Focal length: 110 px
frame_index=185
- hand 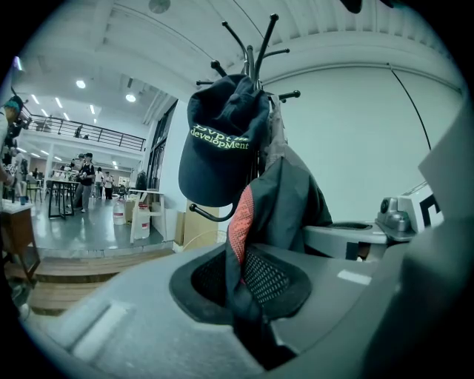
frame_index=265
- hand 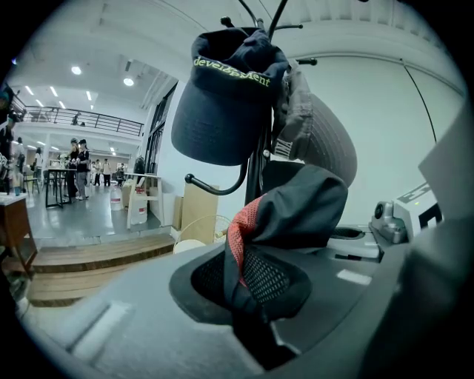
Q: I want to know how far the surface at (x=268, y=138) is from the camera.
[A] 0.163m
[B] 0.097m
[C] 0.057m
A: A
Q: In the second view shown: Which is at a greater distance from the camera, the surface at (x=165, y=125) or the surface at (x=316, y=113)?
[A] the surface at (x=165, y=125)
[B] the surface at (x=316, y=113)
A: A
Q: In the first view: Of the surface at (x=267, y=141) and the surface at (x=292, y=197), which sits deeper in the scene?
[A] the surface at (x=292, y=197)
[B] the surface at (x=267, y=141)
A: B
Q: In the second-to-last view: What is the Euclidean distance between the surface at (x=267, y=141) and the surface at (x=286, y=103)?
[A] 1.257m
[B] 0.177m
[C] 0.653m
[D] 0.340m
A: A
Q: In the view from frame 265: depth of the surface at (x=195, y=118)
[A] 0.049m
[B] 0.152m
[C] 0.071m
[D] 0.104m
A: D
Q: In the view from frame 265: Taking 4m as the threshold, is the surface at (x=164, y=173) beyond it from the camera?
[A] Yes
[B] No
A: B
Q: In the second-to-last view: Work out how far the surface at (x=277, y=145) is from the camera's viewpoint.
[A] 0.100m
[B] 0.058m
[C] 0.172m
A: C
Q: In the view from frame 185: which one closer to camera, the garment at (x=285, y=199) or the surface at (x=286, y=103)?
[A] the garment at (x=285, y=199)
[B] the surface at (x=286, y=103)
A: A
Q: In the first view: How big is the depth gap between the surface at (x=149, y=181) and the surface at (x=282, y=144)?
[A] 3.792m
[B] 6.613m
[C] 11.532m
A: A
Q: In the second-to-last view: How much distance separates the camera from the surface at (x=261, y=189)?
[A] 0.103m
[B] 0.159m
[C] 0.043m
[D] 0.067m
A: A
